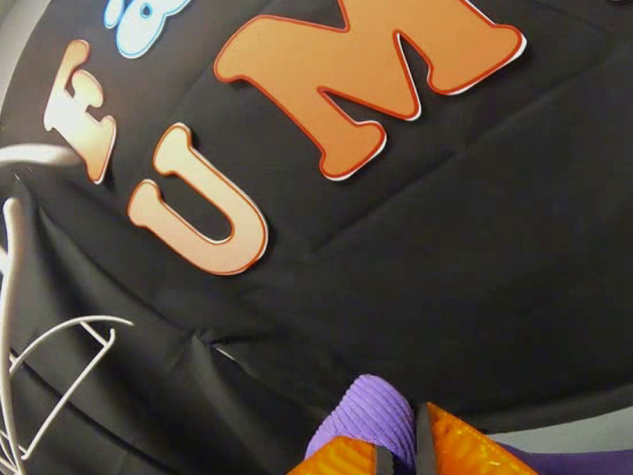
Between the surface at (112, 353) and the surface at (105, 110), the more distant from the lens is the surface at (112, 353).
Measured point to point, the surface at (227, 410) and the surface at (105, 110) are 94.5 cm apart.
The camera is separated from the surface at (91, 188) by 82.2 cm.
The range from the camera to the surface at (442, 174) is 52.1 cm.
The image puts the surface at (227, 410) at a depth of 95.2 cm.
